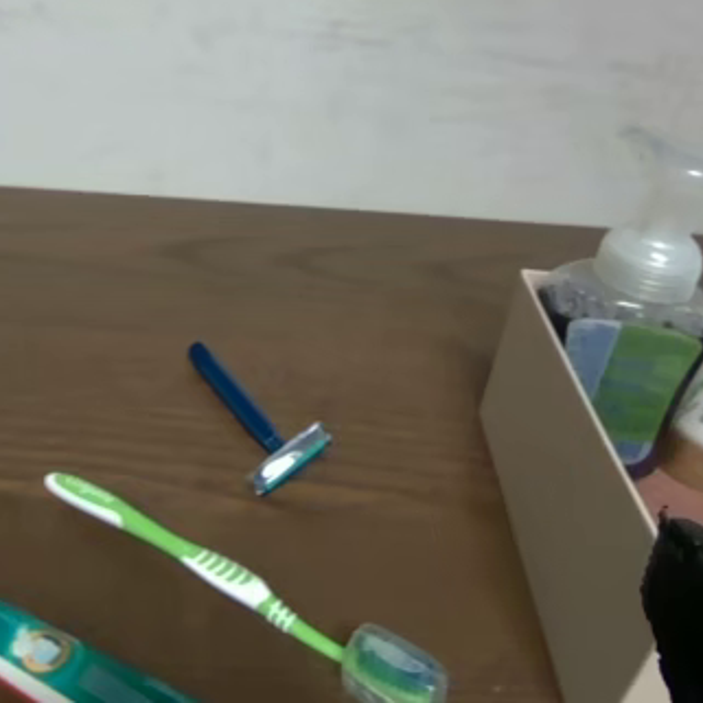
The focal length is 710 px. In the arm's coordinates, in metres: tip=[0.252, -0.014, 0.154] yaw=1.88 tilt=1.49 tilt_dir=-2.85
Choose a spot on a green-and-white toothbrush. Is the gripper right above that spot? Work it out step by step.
Green-and-white toothbrush: at (393, 662)
Going straight down, the gripper lands: below the picture
Offset right in the picture ≈ 0.052 m
Offset up in the picture ≈ 0.082 m
Picture right, in the arm's axes = (cos(yaw), sin(yaw)) = (cos(1.88), sin(1.88)) = (-0.304, 0.953)
Picture up, in the arm's axes = (-sin(yaw), cos(yaw)) = (-0.953, -0.304)
Move = offset right × picture right + offset up × picture up = 0.052 × (-0.304, 0.953) + 0.082 × (-0.953, -0.304) = (-0.094, 0.025) m
New position = tip + move = (0.252, -0.014) + (-0.094, 0.025) = (0.158, 0.011) m
Length of the move = √((-0.094)² + 0.025²) = 0.097 m
Lined up (within 0.02 m)? 0.097 ≥ 0.02, so no
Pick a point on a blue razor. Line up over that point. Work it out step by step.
Blue razor: at (292, 454)
Going straight down, the gripper lands: below the picture
Offset right in the picture ≈ 0.018 m
Offset up in the picture ≈ 0.188 m
Picture right, in the arm's axes = (cos(yaw), sin(yaw)) = (cos(1.88), sin(1.88)) = (-0.304, 0.953)
Picture up, in the arm's axes = (-sin(yaw), cos(yaw)) = (-0.953, -0.304)
Move = offset right × picture right + offset up × picture up = 0.018 × (-0.304, 0.953) + 0.188 × (-0.953, -0.304) = (-0.185, -0.040) m
New position = tip + move = (0.252, -0.014) + (-0.185, -0.040) = (0.067, -0.054) m
Length of the move = √((-0.185)² + (-0.040)²) = 0.189 m
Lined up before the move (within 0.02 m)? 0.189 ≥ 0.02, so no
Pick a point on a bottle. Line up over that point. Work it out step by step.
Bottle: at (631, 312)
Going straight down, the gripper lands: below the picture
Offset right in the picture ≈ 0.153 m
Offset up in the picture ≈ 0.196 m
Picture right, in the arm's axes = (cos(yaw), sin(yaw)) = (cos(1.88), sin(1.88)) = (-0.304, 0.953)
Picture up, in the arm's axes = (-sin(yaw), cos(yaw)) = (-0.953, -0.304)
Move = offset right × picture right + offset up × picture up = 0.153 × (-0.304, 0.953) + 0.196 × (-0.953, -0.304) = (-0.233, 0.086) m
New position = tip + move = (0.252, -0.014) + (-0.233, 0.086) = (0.019, 0.072) m
Length of the move = √((-0.233)² + 0.086²) = 0.248 m
Lined up before the move (within 0.02 m)? 0.248 ≥ 0.02, so no
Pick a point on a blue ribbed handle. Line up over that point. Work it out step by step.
Blue ribbed handle: at (217, 377)
Going straight down, the gripper lands: below the picture
Offset right in the picture ≈ -0.022 m
Offset up in the picture ≈ 0.249 m
Picture right, in the arm's axes = (cos(yaw), sin(yaw)) = (cos(1.88), sin(1.88)) = (-0.304, 0.953)
Picture up, in the arm's axes = (-sin(yaw), cos(yaw)) = (-0.953, -0.304)
Move = offset right × picture right + offset up × picture up = -0.022 × (-0.304, 0.953) + 0.249 × (-0.953, -0.304) = (-0.231, -0.097) m
New position = tip + move = (0.252, -0.014) + (-0.231, -0.097) = (0.021, -0.111) m
Length of the move = √((-0.231)² + (-0.097)²) = 0.251 m
Lined up before the move (within 0.02 m)? 0.251 ≥ 0.02, so no
